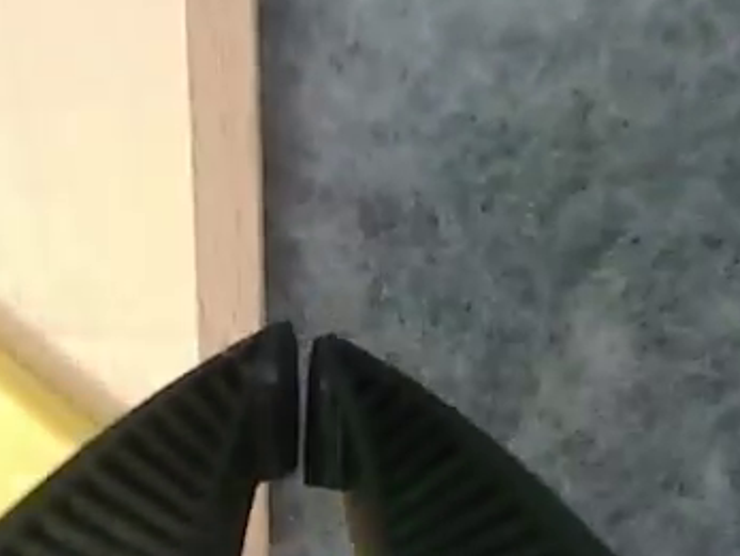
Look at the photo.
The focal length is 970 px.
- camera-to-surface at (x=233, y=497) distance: 10 centimetres
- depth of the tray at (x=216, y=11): 14 centimetres
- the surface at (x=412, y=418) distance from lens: 11 centimetres
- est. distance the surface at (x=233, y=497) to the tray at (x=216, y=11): 7 centimetres
